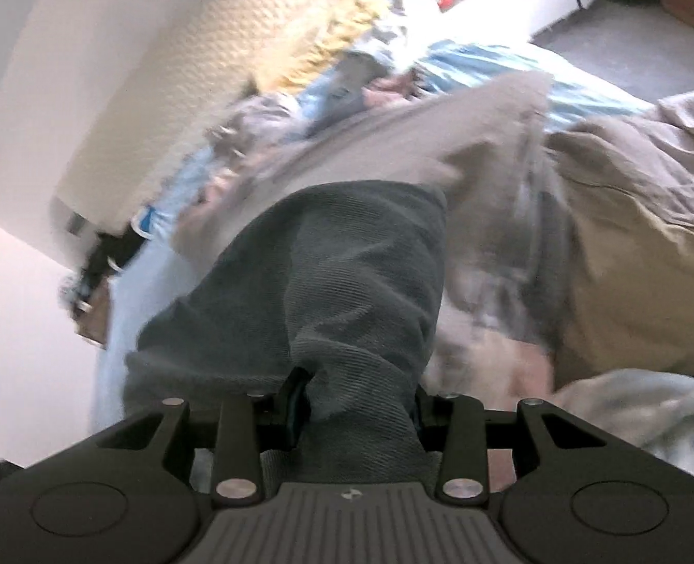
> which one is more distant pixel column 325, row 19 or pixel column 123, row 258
pixel column 123, row 258
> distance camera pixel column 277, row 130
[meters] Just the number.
0.87
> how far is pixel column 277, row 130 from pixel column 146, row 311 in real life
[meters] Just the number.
0.73
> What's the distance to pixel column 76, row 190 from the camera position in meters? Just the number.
1.50
